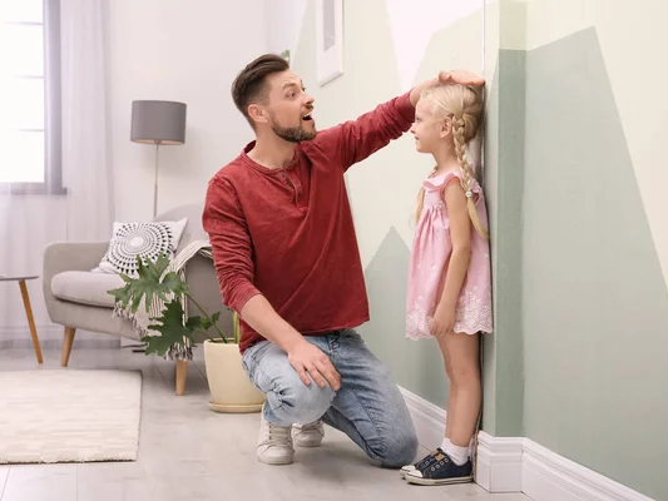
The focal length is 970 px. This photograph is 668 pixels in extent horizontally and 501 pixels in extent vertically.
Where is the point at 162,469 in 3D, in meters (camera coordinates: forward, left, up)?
(2.43, 0.43, -0.55)

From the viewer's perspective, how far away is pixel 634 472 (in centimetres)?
172

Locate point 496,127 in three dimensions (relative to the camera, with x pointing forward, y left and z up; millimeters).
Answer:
(2154, -361, 274)

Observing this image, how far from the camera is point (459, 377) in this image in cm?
226

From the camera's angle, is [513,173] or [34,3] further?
[34,3]

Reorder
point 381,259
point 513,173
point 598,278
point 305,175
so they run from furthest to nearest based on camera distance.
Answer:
1. point 381,259
2. point 305,175
3. point 513,173
4. point 598,278

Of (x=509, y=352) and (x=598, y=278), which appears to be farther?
(x=509, y=352)

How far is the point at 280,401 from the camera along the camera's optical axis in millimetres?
2359

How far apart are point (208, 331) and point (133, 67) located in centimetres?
216

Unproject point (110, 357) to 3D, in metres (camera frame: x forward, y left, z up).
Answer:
(4.87, 1.12, -0.54)

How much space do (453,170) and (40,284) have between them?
3.62 meters

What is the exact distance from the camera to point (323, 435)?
110 inches

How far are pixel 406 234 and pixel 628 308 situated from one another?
1.16 meters

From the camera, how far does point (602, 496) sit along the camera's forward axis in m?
1.82

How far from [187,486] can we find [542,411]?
83cm

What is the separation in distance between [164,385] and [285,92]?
5.83 ft

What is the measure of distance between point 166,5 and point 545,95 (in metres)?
3.85

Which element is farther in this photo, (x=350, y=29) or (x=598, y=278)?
(x=350, y=29)

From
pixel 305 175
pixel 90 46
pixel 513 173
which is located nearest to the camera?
pixel 513 173

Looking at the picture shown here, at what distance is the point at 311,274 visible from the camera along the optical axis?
2.47 meters

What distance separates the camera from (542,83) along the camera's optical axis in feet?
6.79

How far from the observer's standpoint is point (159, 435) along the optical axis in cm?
288

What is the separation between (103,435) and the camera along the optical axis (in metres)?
2.82
